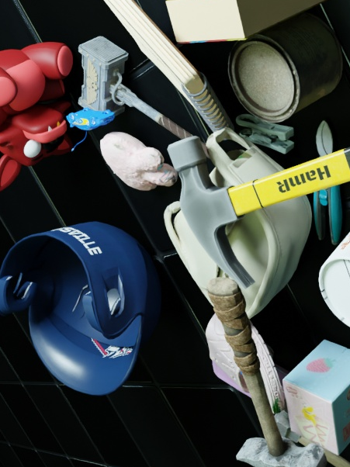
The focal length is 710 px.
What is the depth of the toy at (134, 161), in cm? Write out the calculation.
Endpoints: (111, 132), (169, 186)
Physical size: about 10.9 cm
Size in the image = sqrt((169 - 111)^2 + (186 - 132)^2) = 79 px
Depth = focal length * physical size / size in the image = 710 * 10.9 / 79 = 98.0 cm
